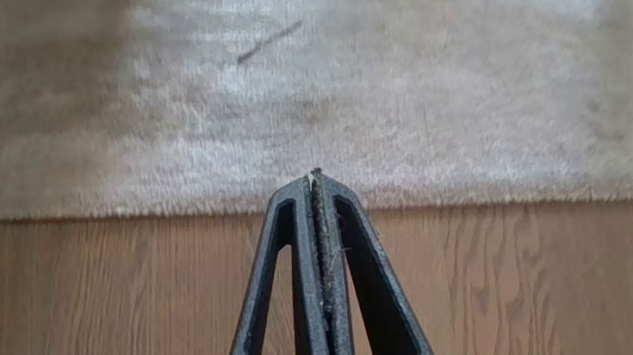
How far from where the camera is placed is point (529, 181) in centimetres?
74.5

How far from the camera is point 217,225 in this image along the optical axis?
70.9cm

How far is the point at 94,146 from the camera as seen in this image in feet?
2.41

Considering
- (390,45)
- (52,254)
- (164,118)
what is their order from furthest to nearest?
(390,45)
(164,118)
(52,254)

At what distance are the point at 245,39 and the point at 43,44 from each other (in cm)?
29.5

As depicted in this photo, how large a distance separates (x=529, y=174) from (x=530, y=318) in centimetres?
18.8

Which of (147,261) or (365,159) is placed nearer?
(147,261)

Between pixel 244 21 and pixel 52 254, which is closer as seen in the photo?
pixel 52 254

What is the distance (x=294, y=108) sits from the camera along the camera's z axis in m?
0.77

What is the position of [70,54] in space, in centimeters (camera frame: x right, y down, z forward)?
(-35.8, -17.8, 78.8)

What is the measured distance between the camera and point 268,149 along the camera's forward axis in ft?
2.44

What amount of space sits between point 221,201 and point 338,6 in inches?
13.56

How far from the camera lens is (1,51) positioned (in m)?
0.79

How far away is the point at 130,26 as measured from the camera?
810 millimetres

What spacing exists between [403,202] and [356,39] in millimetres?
254

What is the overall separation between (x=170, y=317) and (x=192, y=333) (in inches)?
1.33

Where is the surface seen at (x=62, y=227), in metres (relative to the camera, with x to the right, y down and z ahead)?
(-0.335, 0.066, 0.698)

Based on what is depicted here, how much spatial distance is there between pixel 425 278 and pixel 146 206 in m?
0.37

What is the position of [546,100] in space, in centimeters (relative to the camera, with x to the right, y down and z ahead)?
(30.9, -10.2, 79.3)

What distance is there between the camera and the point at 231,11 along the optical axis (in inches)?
32.55

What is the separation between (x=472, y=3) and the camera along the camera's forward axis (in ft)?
2.79

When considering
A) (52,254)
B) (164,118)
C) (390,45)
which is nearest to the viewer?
(52,254)

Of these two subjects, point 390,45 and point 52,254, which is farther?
point 390,45
